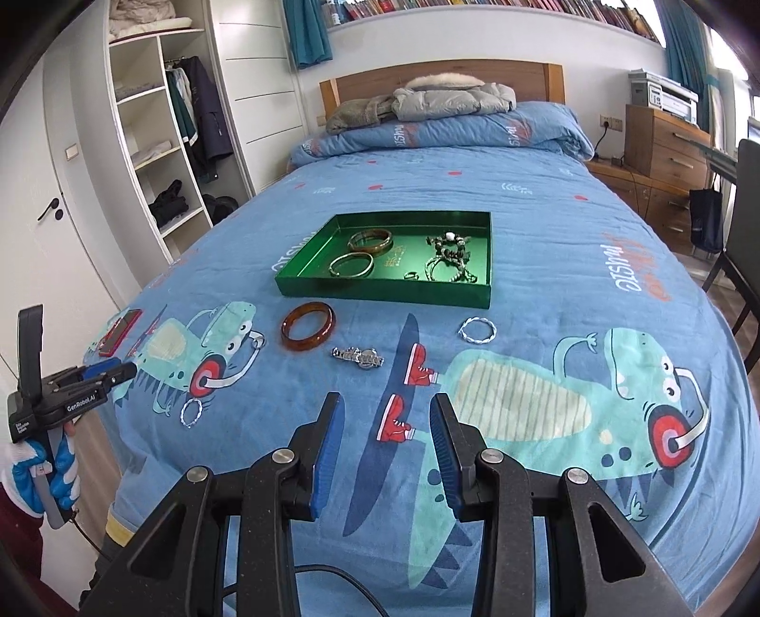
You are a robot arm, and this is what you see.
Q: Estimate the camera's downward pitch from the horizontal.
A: 40°.
